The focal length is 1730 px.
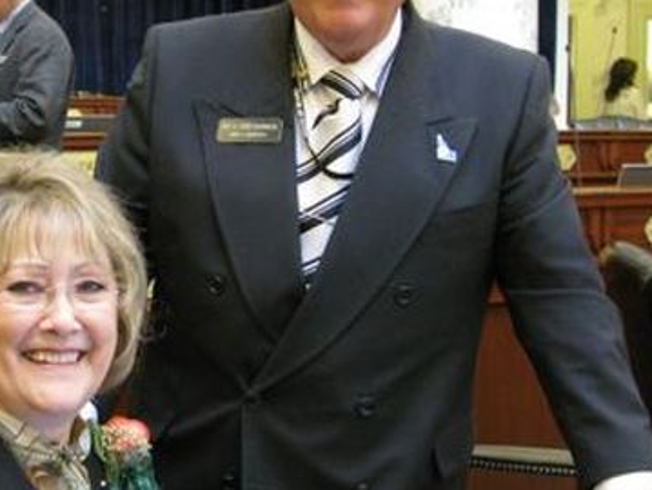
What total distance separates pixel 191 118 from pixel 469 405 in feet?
1.49

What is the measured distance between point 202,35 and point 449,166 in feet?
1.10

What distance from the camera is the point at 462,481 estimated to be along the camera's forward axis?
197 centimetres

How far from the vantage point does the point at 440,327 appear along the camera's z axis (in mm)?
1906

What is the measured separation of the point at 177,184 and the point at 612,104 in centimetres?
1104

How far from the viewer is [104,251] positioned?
5.27ft

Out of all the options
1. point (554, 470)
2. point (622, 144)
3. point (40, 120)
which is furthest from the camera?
point (622, 144)

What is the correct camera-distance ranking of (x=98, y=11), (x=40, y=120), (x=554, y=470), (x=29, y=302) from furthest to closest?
(x=98, y=11)
(x=40, y=120)
(x=554, y=470)
(x=29, y=302)

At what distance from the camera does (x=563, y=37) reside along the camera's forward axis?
12794 mm

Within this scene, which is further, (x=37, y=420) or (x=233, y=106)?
(x=233, y=106)

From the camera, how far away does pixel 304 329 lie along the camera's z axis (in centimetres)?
184

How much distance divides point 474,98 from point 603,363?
325 millimetres

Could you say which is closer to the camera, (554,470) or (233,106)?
(233,106)

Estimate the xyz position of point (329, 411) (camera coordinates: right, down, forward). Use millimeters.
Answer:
(4, 178, 1857)

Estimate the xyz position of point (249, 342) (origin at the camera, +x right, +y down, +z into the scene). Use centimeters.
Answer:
(-8, 10, 186)

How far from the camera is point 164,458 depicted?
194 centimetres

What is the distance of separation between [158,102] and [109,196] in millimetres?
329

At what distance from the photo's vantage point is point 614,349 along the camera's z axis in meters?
1.92

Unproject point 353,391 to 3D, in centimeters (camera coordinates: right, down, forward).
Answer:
(3, 16, 186)

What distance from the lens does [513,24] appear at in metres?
8.63

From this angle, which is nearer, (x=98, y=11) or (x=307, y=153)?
(x=307, y=153)

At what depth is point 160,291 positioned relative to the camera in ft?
6.42

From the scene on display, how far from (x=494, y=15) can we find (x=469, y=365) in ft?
22.3
